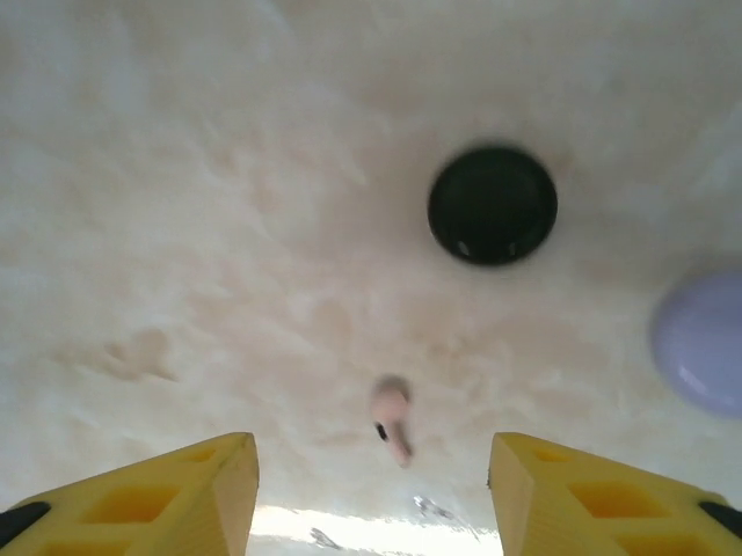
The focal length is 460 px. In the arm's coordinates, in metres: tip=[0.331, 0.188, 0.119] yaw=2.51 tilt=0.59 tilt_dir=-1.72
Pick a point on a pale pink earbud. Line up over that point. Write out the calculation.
Pale pink earbud: at (390, 400)
Spot straight below the gripper: (447, 381)
Gap right in the image ≈ -0.024 m
Gap up in the image ≈ -0.009 m
Image right, in the arm's axes = (cos(yaw), sin(yaw)) = (cos(2.51), sin(2.51)) = (-0.807, 0.590)
Image up, in the arm's axes = (-sin(yaw), cos(yaw)) = (-0.590, -0.807)
Move = gap right * image right + gap up * image up = -0.024 * (-0.807, 0.590) + (-0.009) * (-0.590, -0.807) = (0.025, -0.007) m
Goal = tip + move = (0.331, 0.188) + (0.025, -0.007) = (0.356, 0.181) m
Length of the move = sqrt(0.025^2 + (-0.007)^2) = 0.026 m
Lined up already (within 0.02 m)? 0.026 >= 0.02, so no
